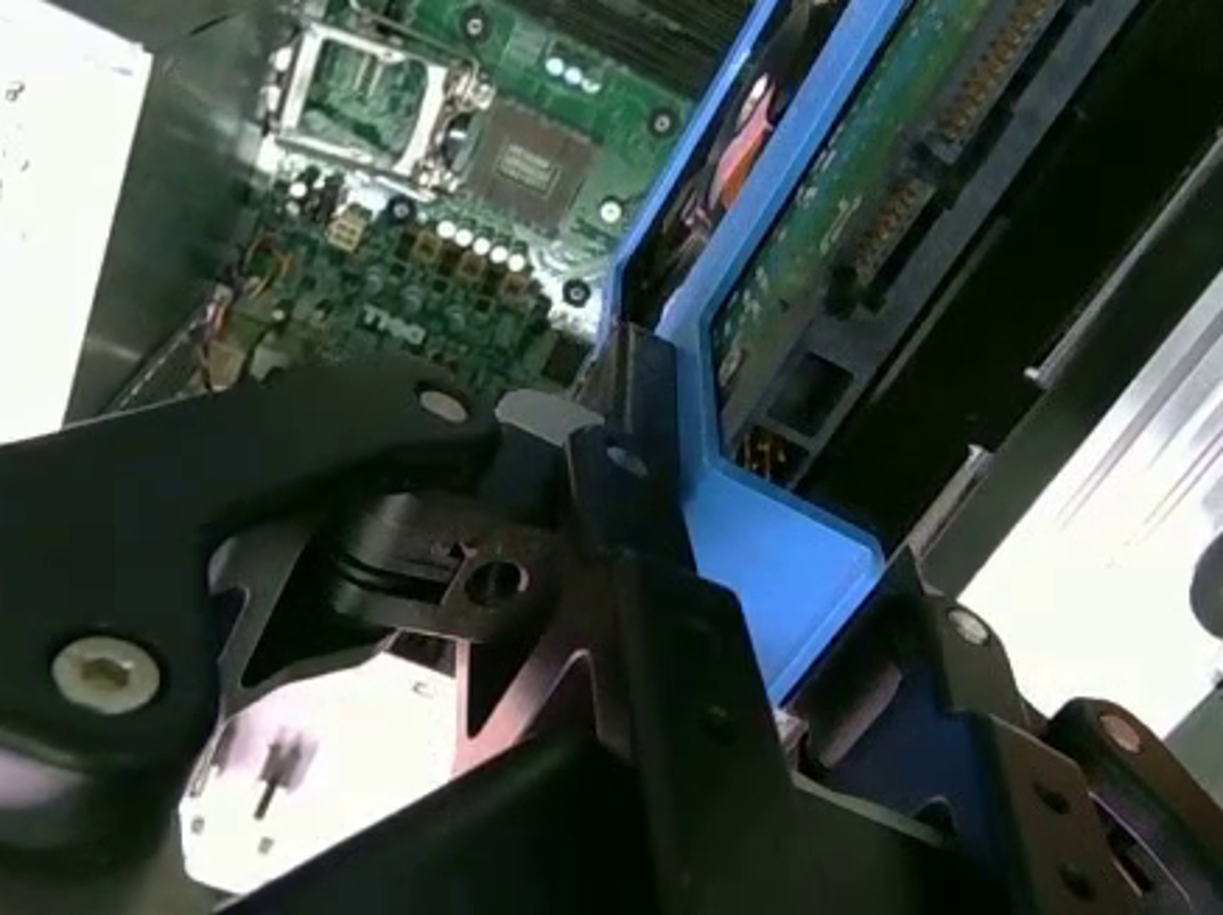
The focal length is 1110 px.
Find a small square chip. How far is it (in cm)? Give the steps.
Location: (530, 166)
Edges: (479, 143), (576, 192)
Size in pixels = √((576 - 479)² + (192 - 143)²) = 109 px
Real size ≈ 4.0 cm
Distance = focal length · real size / size in pixels = 1110 · 4.0 / 109 = 40.7 cm
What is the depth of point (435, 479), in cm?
10.3
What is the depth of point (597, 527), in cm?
10.3
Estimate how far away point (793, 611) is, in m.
0.13
